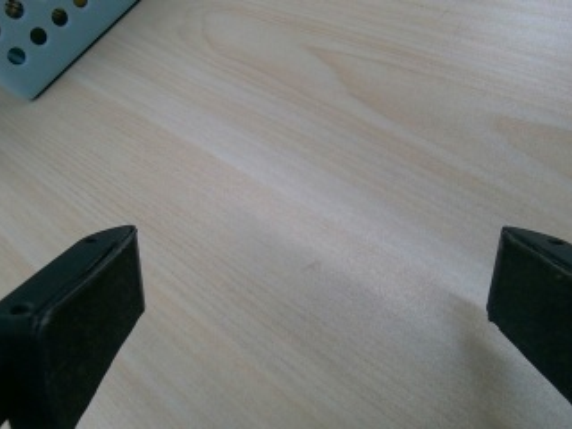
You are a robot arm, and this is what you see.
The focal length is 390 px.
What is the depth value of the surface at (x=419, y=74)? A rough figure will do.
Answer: 6 inches
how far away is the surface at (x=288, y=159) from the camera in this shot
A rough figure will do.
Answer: 6 inches
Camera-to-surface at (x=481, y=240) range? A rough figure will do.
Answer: 5 inches
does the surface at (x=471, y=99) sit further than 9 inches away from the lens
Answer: no
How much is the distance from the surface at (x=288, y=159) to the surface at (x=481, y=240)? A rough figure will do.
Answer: 3 inches
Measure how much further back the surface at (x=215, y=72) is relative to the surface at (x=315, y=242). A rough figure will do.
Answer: 2 inches
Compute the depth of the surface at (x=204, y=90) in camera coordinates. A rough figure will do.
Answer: 7 inches
